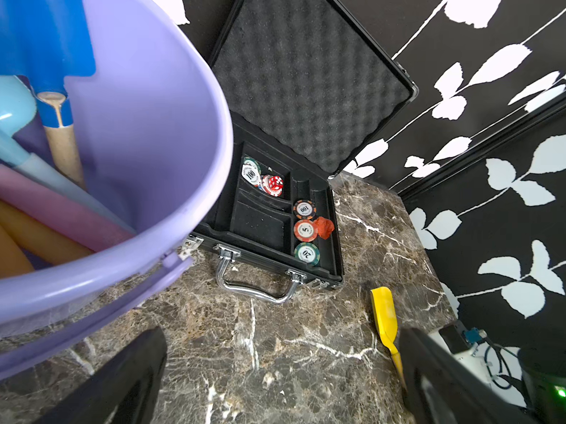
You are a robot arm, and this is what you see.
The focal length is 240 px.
Prompt: How far is the light-blue scoop at (4, 108) from my fingertips, in centimeters?
Response: 22.1 centimetres

Prompt: How far does the hand need to go straight ahead to be even with the pink handle at (54, 209), in centimeters?
Response: 8.6 centimetres

Prompt: Is the pink handle at (54, 209) found on the right side of the jaws from the camera's view? (Y/N)
Response: N

